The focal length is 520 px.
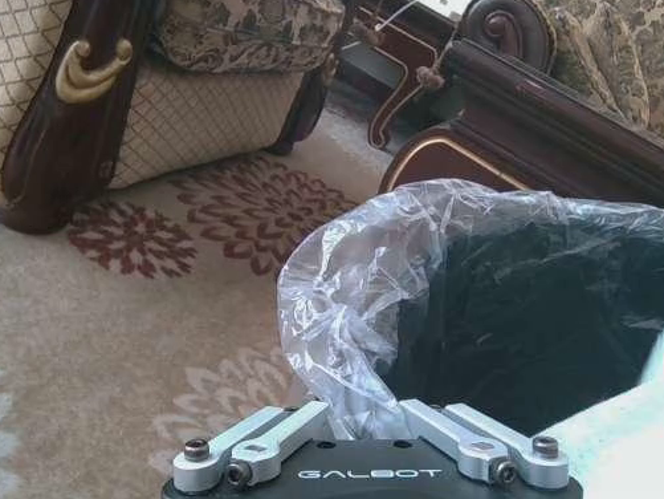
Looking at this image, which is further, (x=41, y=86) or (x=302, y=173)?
(x=302, y=173)

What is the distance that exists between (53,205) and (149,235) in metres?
0.18

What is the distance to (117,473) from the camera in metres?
0.54

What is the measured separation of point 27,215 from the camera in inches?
29.52

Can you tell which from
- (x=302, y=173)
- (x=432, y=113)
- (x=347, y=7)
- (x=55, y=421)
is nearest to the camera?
(x=55, y=421)

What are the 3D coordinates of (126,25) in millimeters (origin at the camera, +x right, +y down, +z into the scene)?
(-268, -291, 689)

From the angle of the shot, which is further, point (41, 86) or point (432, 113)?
point (432, 113)

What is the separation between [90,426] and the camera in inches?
22.35

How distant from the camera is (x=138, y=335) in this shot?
2.337 feet

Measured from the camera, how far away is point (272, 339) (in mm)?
826

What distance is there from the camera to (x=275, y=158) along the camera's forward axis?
4.798 feet

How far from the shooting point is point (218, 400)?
0.68m

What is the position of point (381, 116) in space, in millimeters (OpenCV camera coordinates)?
(182, -494, 1976)

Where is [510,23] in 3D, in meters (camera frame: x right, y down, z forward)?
(0.545, -0.687, 1.625)

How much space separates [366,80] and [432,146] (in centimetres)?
217.8

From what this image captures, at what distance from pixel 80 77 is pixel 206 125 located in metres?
0.38

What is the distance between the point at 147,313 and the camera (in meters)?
0.76

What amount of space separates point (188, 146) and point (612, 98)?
1.37 m

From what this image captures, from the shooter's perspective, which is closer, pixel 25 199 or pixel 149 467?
pixel 149 467

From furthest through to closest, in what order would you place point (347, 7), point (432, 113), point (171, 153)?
1. point (432, 113)
2. point (347, 7)
3. point (171, 153)

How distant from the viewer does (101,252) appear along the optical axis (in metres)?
0.82

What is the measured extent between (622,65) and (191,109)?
141.7cm

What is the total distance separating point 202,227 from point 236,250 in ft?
0.27
